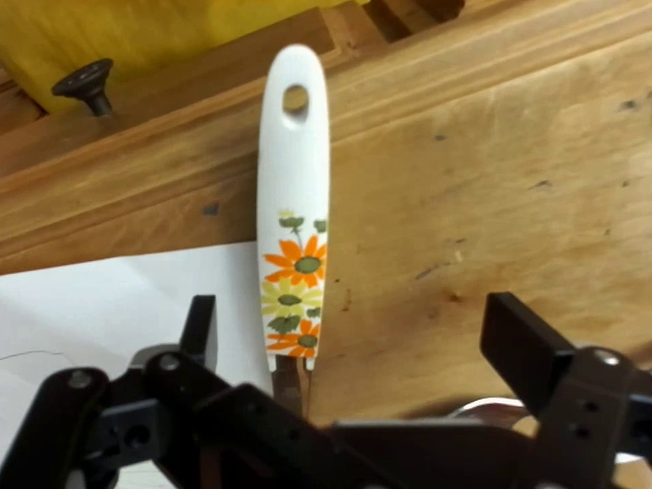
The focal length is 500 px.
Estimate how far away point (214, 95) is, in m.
0.197
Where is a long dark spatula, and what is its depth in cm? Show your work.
Location: (295, 176)
Endpoints: (256, 230), (328, 231)
Size in pixels = sqrt((328 - 256)^2 + (231 - 230)^2) = 72 px
True size: about 2.1 cm
Distance from the camera = focal length * true size / size in pixels = 500 * 2.1 / 72 = 14.6 cm
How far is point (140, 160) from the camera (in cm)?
16.4
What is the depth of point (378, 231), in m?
0.170
